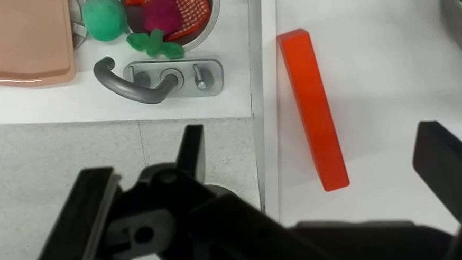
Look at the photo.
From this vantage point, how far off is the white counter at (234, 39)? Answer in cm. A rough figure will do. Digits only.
61
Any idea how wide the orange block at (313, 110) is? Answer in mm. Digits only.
17
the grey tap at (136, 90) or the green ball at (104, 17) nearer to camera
grey tap
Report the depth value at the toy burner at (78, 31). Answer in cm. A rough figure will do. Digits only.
58
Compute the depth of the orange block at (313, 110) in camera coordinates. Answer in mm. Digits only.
214
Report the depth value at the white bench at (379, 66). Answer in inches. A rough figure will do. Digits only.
9
